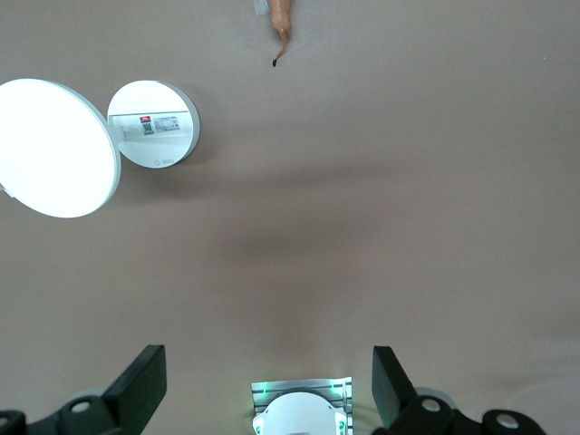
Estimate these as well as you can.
> Determine whether the lion located at [283, 24] is positioned at a distance of less than 21 centimetres from the camera. Reply YES or NO.
NO.
> Which is nearer to us in this shot, the spot at [178, 230] or the white stand located at [91, 153]?
The white stand located at [91, 153].
> What depth does the camera see the spot at [406, 198] at?
55.1 centimetres.
> How far away from the viewer does the spot at [152, 385] sit?
13.6 centimetres.
> In the actual world, the white stand located at [91, 153] is how far from the lion located at [283, 24]?
28.2 centimetres.
> Which object has the greater depth, the spot at [409, 53] or the spot at [539, 237]?
The spot at [539, 237].
> What's the spatial distance between the spot at [178, 230] and the spot at [420, 175]?
39.3 centimetres.
> Depth reading at the spot at [533, 184]?
54.4 centimetres.
